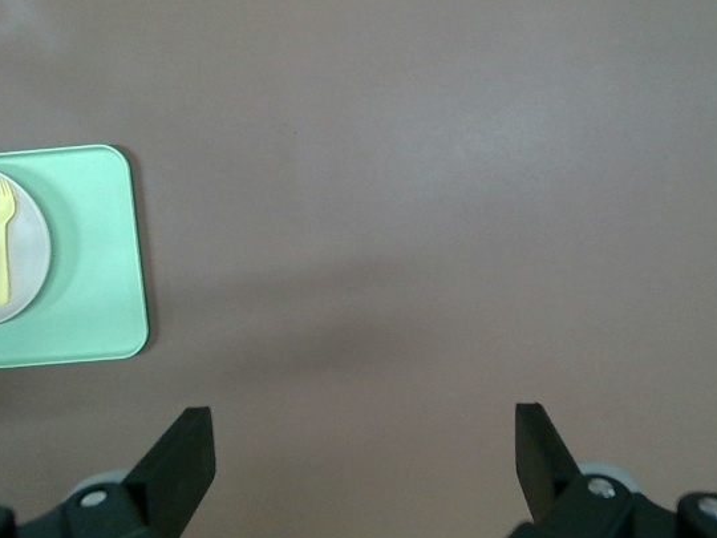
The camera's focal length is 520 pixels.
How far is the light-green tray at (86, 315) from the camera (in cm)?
65.1
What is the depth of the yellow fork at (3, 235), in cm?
65.0
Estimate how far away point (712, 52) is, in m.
0.615
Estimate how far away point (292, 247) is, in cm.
63.6
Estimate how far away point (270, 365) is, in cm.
64.5
